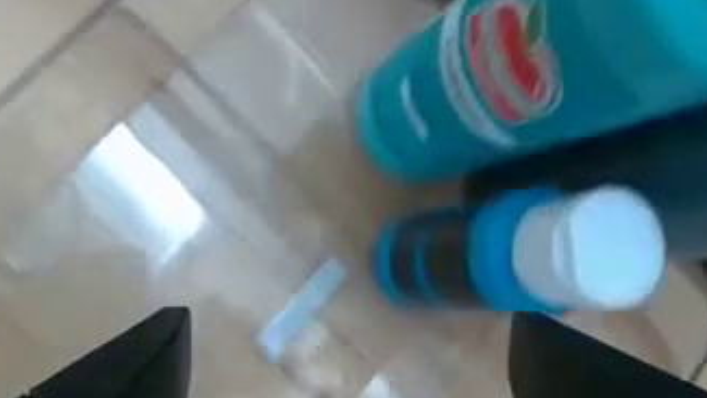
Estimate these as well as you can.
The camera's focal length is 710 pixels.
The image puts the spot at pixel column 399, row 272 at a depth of 23.1 cm.
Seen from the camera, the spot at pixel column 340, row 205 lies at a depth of 25.1 cm.
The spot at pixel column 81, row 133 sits 22.3 cm from the camera.
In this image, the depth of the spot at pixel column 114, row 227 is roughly 22.3 cm.
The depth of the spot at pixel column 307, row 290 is 24.4 cm.
